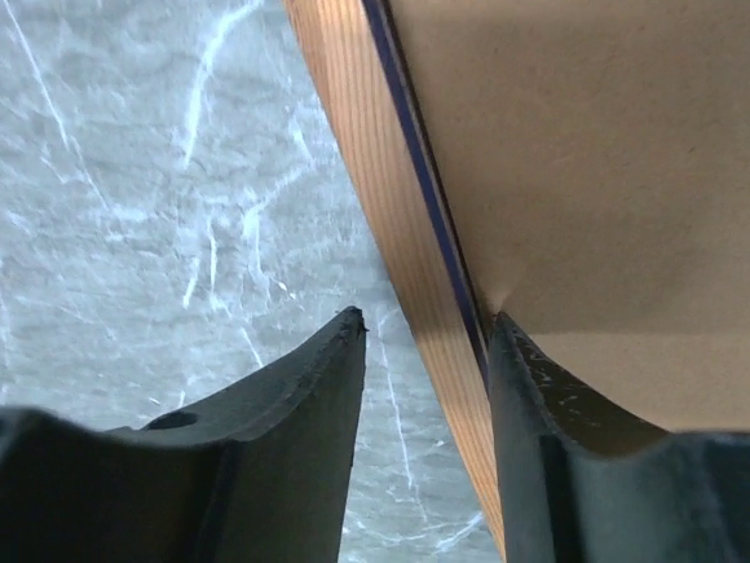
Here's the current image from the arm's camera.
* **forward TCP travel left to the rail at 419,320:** 0.007 m
